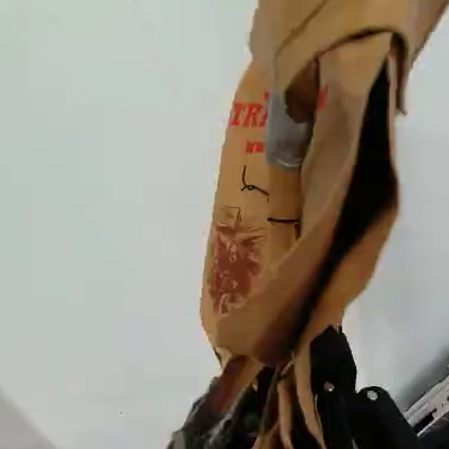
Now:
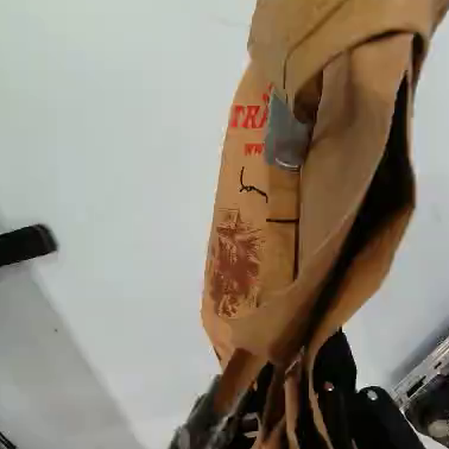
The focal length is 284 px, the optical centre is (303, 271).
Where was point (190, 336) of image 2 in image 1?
[143, 374]
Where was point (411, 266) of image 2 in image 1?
[421, 280]
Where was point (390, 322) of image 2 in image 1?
[393, 345]
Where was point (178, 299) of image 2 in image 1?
[122, 331]
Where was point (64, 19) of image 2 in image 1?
out of view
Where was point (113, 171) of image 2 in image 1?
[6, 162]
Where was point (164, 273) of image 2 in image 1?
[98, 299]
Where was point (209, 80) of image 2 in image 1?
[137, 21]
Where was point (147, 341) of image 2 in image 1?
[87, 382]
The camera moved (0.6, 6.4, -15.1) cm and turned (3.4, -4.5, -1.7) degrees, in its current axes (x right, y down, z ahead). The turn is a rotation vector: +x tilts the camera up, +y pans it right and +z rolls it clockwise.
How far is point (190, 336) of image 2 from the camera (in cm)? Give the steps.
In image 1: (143, 374)
Lens distortion: small
Without the rotation = (143, 374) rotated by (-3.4, 4.5, 1.7) degrees = (165, 384)
Disparity in y = 384 - 336 = 48 px
Pixels from centre = 384 - 271 = 113 px
Depth = (focal length · move down - pixels from centre · move ahead) / disparity = (284 · 6.4 - 113 · (-15.1)) / 48 = (1817.6 - (-1706.3)) / 48 = 3523.9 / 48 = 73.4 cm
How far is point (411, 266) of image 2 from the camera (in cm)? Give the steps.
In image 1: (421, 280)
Lens distortion: small
Without the rotation = (421, 280) rotated by (-3.4, 4.5, 1.7) degrees = (448, 302)
Disparity in x = 448 - 411 = 37 px
Pixels from centre = 448 - 303 = 145 px
Depth = (focal length · move right - pixels from centre · move ahead) / disparity = (284 · 0.6 - 145 · (-15.1)) / 37 = (170.4 - (-2189.5)) / 37 = 2359.9 / 37 = 63.8 cm
